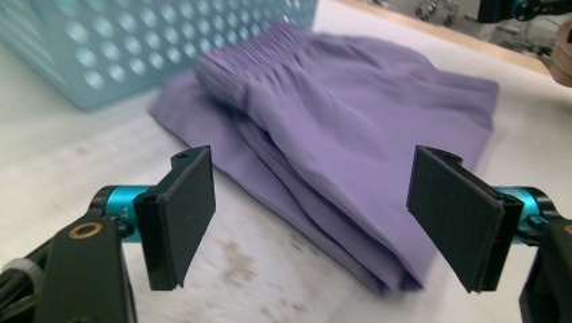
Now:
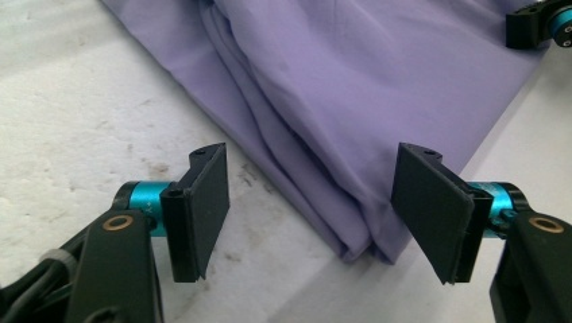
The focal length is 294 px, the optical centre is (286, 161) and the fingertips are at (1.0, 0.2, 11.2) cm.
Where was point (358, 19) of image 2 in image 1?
[353, 119]
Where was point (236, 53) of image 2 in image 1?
[273, 153]
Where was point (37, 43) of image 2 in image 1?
[124, 164]
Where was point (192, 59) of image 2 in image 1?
[240, 162]
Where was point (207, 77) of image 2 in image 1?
[253, 173]
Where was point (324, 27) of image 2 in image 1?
[332, 127]
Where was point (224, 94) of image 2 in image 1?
[270, 185]
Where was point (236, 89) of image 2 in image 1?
[277, 180]
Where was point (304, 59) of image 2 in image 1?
[323, 152]
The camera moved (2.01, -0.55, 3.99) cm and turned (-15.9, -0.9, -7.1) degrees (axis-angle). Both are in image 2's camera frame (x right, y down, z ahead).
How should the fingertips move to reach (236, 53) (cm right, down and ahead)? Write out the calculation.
In image 1: (273, 153)
Lens distortion: small
Without the rotation = (273, 153) rotated by (15.9, 0.9, 7.1) degrees = (284, 67)
Parallax in x = 284 - 236 = 48 px
Pixels from centre = 284 - 286 = -2 px
Depth = (focal length * move right - pixels from centre * move ahead) / parallax = (294 * 2.01 - (-2) * 3.99) / 48 = (590.94 - (-7.98)) / 48 = 598.92 / 48 = 12.5 cm
Right of the camera = (x - centre x) * depth / focal length = (236 - 286) * 12.5 / 294 = -2.1 cm
Down from the camera = (y - centre y) * depth / focal length = (53 - 161) * 12.5 / 294 = -4.6 cm
Offset = (right, down, depth) - fingertips = (-2.1, -4.6, 12.5) - (1.0, 0.2, 11.2) = (-3.1, -4.8, 1.3) cm
Would closing now pinch that exact spot? no
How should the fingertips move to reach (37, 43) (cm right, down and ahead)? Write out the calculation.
In image 1: (124, 164)
Lens distortion: small
Without the rotation = (124, 164) rotated by (15.9, 0.9, 7.1) degrees = (129, 60)
Parallax in x = 129 - 37 = 92 px
Pixels from centre = 129 - 286 = -157 px
Depth = (focal length * move right - pixels from centre * move ahead) / parallax = (294 * 2.01 - (-157) * 3.99) / 92 = (590.94 - (-626.43)) / 92 = 1217.37 / 92 = 13.2 cm
Right of the camera = (x - centre x) * depth / focal length = (37 - 286) * 13.2 / 294 = -11.2 cm
Down from the camera = (y - centre y) * depth / focal length = (43 - 161) * 13.2 / 294 = -5.3 cm
Offset = (right, down, depth) - fingertips = (-11.2, -5.3, 13.2) - (1.0, 0.2, 11.2) = (-12.2, -5.5, 2.0) cm
Would closing now pinch that exact spot? no
